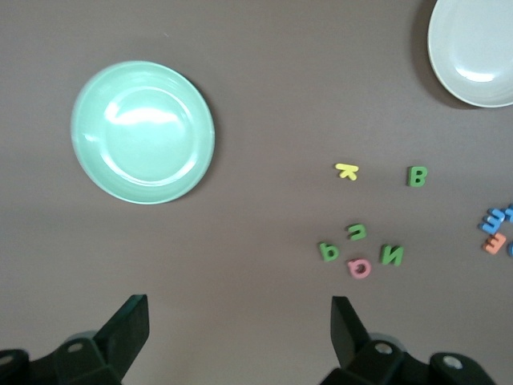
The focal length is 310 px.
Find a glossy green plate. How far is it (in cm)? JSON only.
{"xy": [143, 135], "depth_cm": 46.0}
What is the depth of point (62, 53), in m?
0.440
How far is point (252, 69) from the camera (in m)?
0.448
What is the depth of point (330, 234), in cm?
49.5
